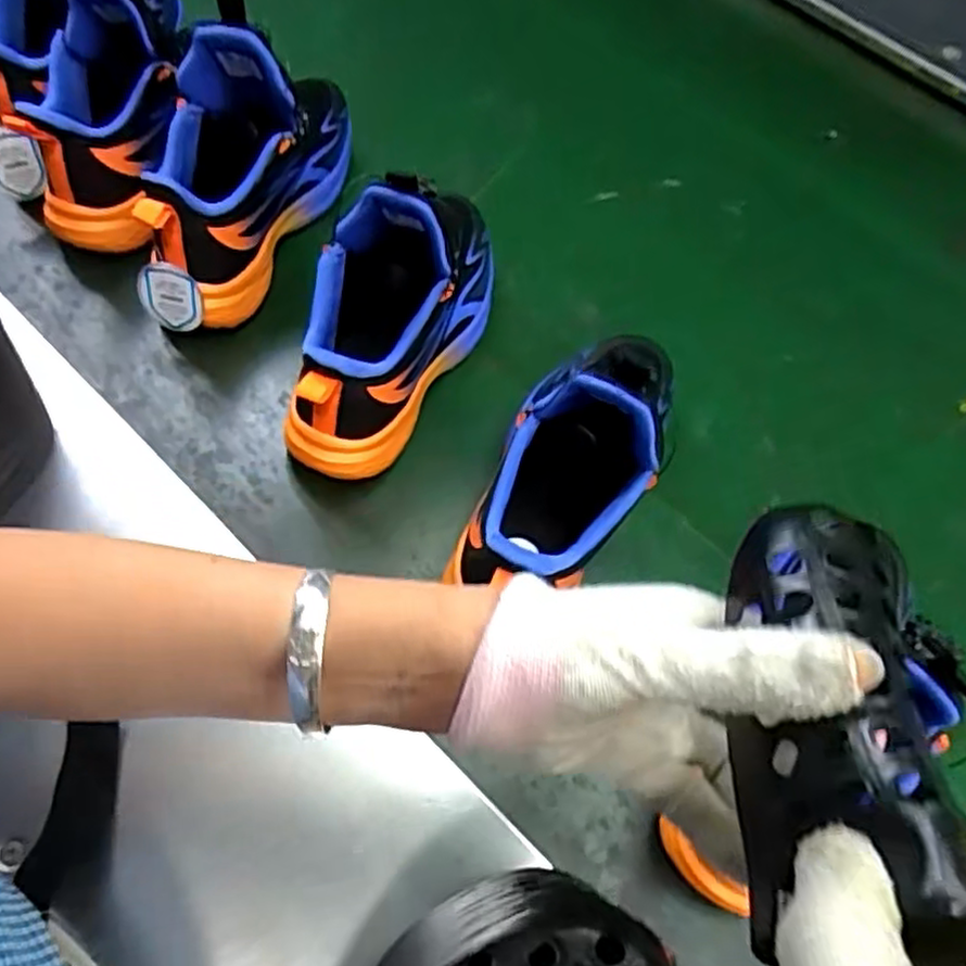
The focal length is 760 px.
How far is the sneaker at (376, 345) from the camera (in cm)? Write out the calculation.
Edges: (417, 176), (353, 482)
Physical size across the line of sight ≈ 20.3 cm
Size in the image = √((417 − 353)² + (482 − 176)²) = 313 px
Depth = focal length × physical size / size in the image = 760 × 20.3 / 313 = 49.3 cm
